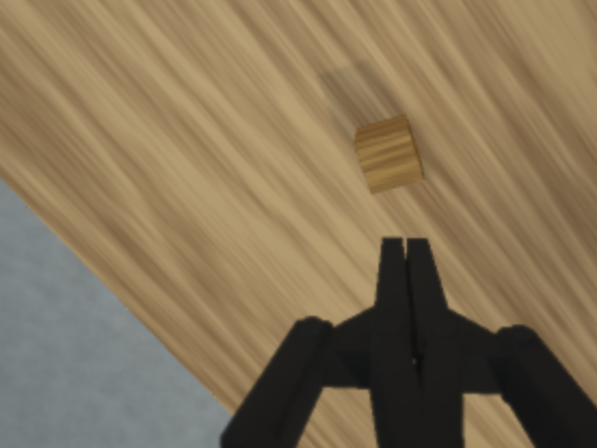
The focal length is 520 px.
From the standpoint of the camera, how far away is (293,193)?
1.174ft

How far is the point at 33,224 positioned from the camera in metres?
1.528

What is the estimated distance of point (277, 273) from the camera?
39.0cm

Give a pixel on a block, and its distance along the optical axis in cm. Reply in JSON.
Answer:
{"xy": [388, 154], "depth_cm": 29.9}

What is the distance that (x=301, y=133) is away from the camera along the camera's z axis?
33.6 centimetres

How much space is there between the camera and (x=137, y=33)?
1.061ft
